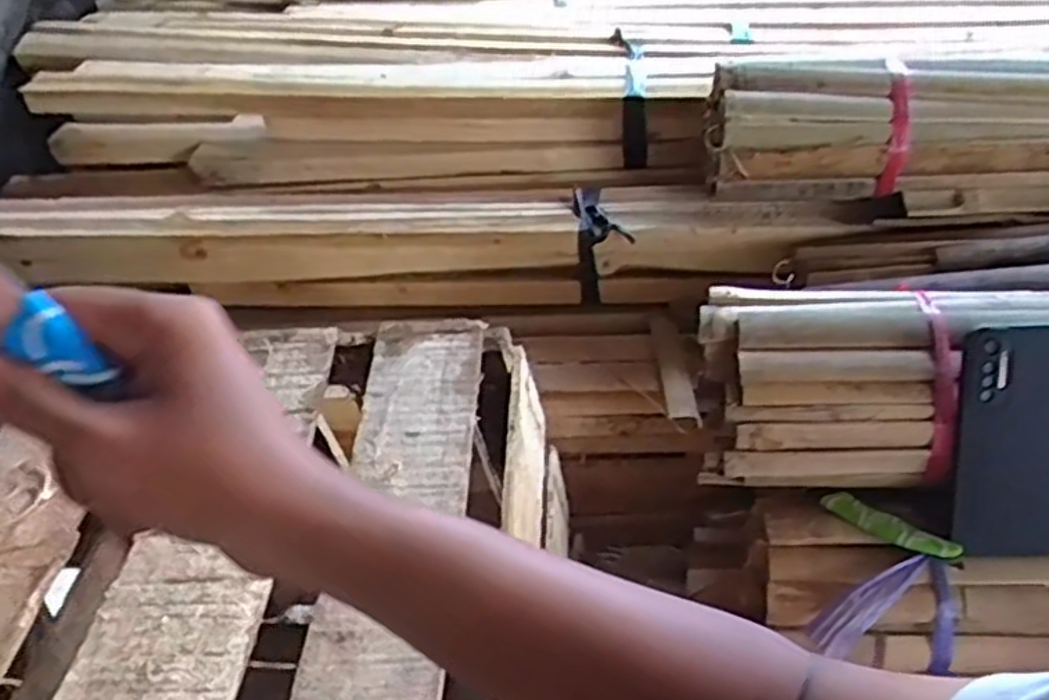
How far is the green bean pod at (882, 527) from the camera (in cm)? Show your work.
Edges: (821, 498), (958, 560)
Real size ≈ 10.6 cm
Apparent size = √((958 - 821)² + (560 - 498)²) = 150 px
Focal length ≈ 830 px
Distance from the camera = focal length × real size / apparent size = 830 × 10.6 / 150 = 58.7 cm
